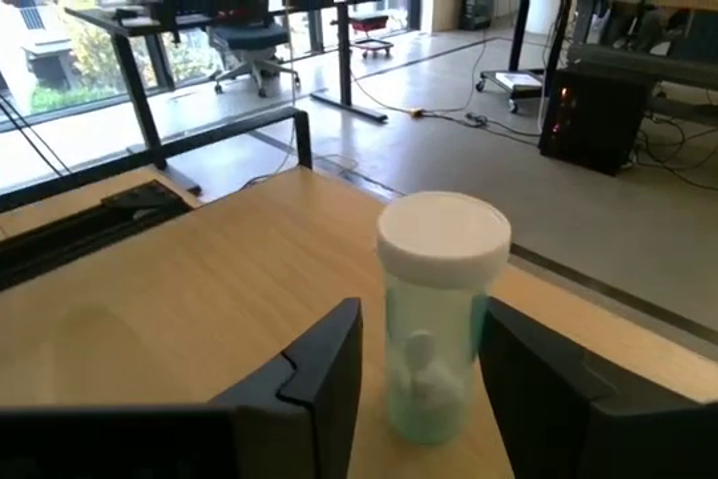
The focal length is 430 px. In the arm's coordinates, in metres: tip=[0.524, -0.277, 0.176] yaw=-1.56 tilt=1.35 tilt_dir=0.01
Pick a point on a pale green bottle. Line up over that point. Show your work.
Pale green bottle: pixel (440, 313)
Going straight down, the gripper lands at: (427, 313)
Gap right in the image ≈ 0.000 m
Gap up in the image ≈ -0.018 m
Image right, in the arm's axes = (cos(yaw), sin(yaw)) = (cos(-1.56), sin(-1.56)) = (0.011, -1.000)
Image up, in the arm's axes = (-sin(yaw), cos(yaw)) = (1.000, 0.011)
Move = gap right · image right + gap up · image up = 0.000 · (0.011, -1.000) + (-0.018) · (1.000, 0.011) = (-0.018, 0.000) m
Goal = tip + move = (0.524, -0.277) + (-0.018, 0.000) = (0.506, -0.277) m
Distance to move = √((-0.018)² + 0.000²) = 0.018 m
Already lined up (within 0.02 m)? 0.018 < 0.02, so yes
